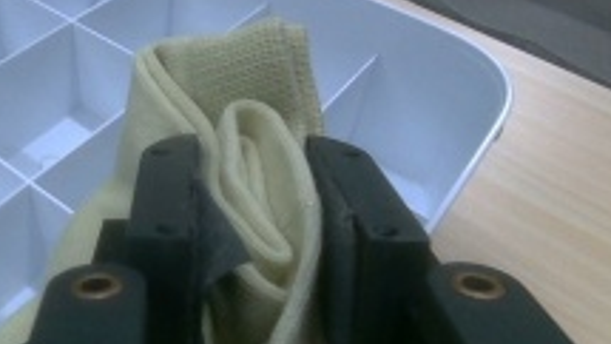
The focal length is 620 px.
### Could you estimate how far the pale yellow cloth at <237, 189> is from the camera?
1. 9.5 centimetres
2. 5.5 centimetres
1

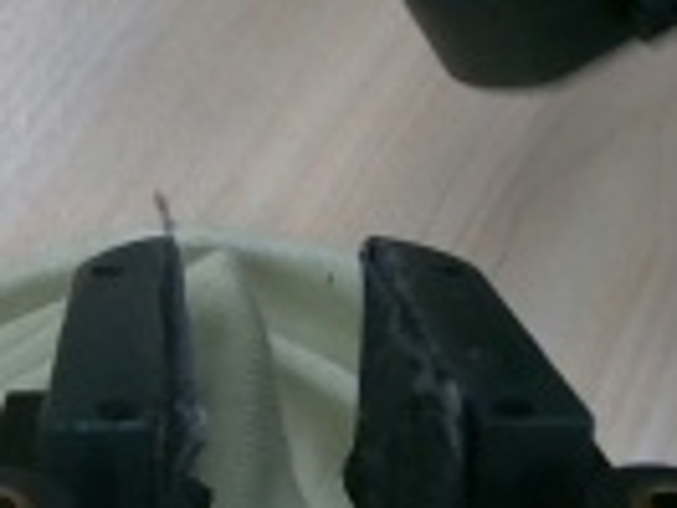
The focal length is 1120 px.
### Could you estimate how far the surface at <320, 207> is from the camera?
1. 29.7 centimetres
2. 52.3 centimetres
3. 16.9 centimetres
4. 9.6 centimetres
3

